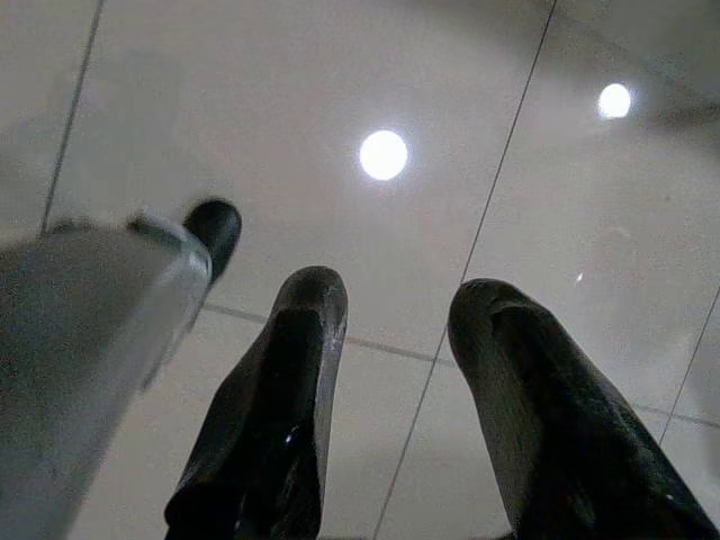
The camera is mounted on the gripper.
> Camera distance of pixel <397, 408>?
74.2 cm
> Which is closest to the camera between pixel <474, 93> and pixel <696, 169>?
pixel <474, 93>
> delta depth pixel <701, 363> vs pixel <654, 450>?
88.7 cm
